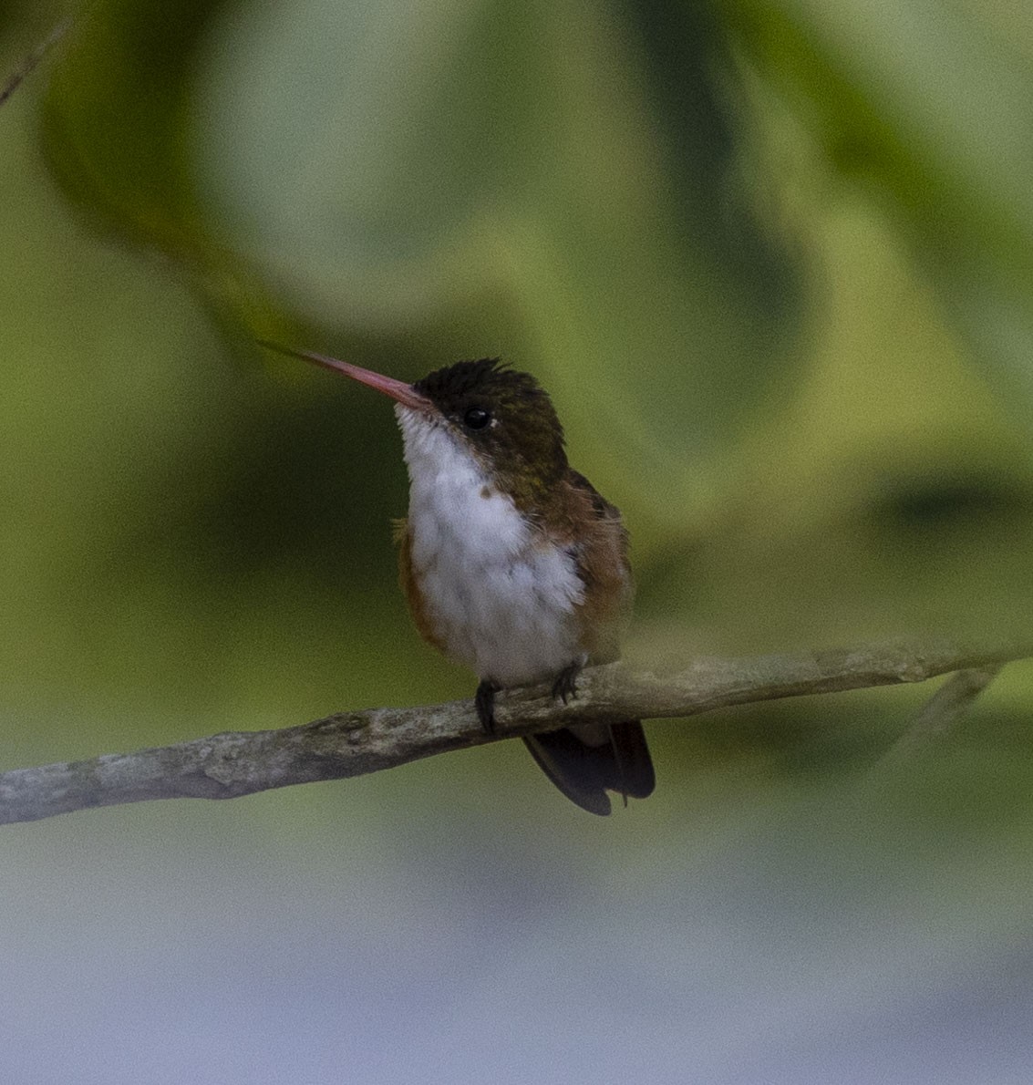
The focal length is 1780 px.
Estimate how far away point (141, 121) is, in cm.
21.0
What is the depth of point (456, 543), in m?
0.227
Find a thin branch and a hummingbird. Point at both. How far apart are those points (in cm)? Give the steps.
Thin branch: at (939, 715), depth ~ 21.4 cm
Hummingbird: at (513, 558), depth ~ 23.1 cm
Gap across the image ~ 5.4 cm
Depth gap = 23.1 - 21.4 = 1.7 cm
Total distance = sqrt(gap across the image**2 + depth gap**2) = sqrt(5.4**2 + 1.7**2) = 5.7 cm
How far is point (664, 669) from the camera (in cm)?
21.5
